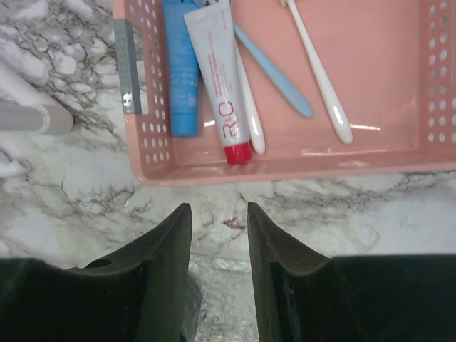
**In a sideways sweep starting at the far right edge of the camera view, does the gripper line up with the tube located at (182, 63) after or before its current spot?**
after

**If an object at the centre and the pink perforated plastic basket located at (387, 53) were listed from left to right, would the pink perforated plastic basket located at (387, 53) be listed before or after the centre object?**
after

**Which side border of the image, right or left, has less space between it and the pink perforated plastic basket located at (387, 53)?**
right

